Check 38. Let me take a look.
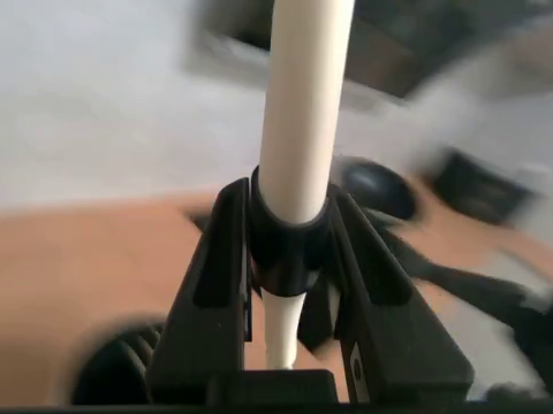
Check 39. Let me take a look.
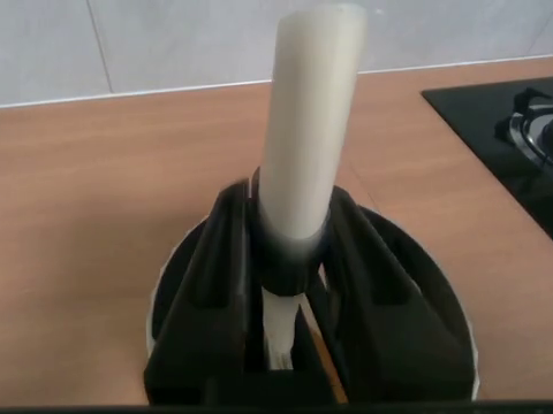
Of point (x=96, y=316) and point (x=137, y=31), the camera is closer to point (x=96, y=316).
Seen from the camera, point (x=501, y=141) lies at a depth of 0.59 m.
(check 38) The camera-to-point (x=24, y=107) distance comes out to 0.55 m.
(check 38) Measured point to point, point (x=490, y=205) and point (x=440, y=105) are 0.45 m apart.
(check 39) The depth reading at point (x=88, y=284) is 0.35 m.
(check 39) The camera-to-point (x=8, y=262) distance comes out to 0.36 m.
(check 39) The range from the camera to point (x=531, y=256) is 0.46 m.
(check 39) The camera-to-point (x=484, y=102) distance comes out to 0.66 m.
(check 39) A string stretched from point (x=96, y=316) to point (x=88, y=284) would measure 0.04 m.
